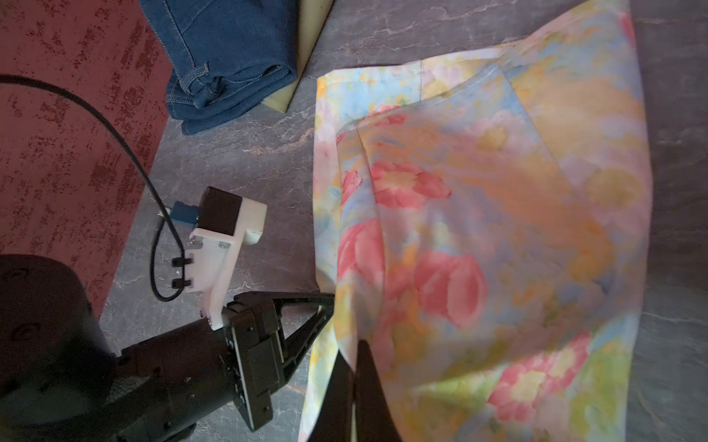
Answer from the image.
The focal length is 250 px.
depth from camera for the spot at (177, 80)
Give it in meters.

It's roughly 0.381 meters from the lens.

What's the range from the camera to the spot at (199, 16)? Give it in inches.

11.9 inches.

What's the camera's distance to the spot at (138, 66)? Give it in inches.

The camera is 17.3 inches from the spot at (138, 66).

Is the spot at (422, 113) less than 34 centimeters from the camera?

Yes

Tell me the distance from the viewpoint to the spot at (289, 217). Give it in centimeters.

About 29.2 centimeters from the camera.

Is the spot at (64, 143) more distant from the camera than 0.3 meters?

Yes

